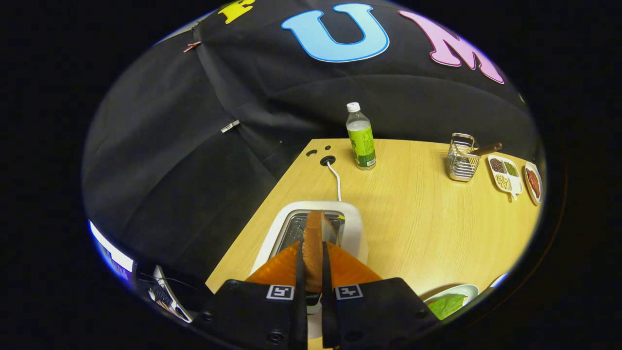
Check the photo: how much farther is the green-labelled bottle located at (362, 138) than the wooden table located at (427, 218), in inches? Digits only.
4.4
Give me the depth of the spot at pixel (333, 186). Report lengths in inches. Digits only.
17.3
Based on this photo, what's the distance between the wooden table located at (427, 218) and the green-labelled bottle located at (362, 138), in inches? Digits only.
10.6
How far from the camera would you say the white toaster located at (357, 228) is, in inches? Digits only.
6.3
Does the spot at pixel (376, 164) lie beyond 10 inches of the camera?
yes
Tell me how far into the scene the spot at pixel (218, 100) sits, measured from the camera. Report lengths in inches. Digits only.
25.6
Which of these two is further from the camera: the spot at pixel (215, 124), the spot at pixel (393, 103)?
spot at pixel (215, 124)
